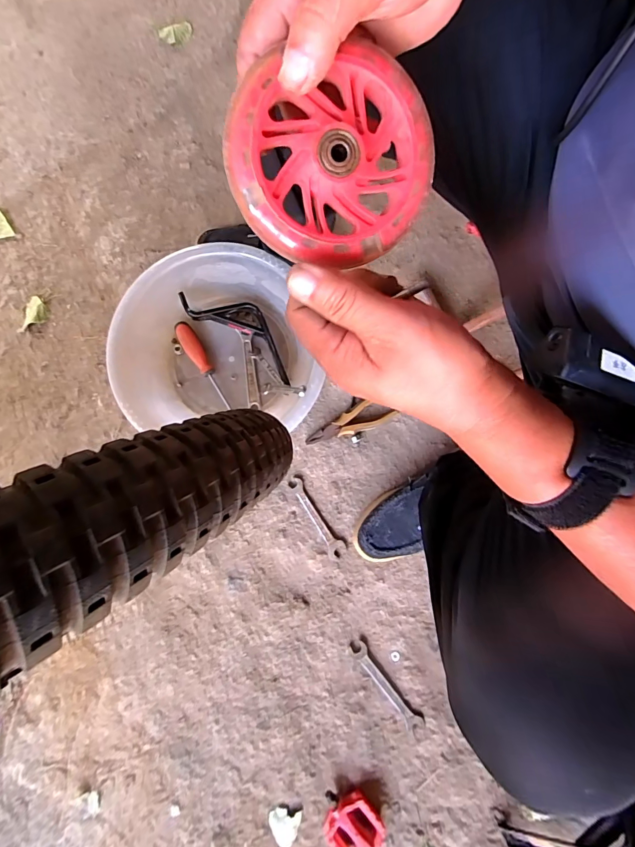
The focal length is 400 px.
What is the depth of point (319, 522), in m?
0.68
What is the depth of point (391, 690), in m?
0.63
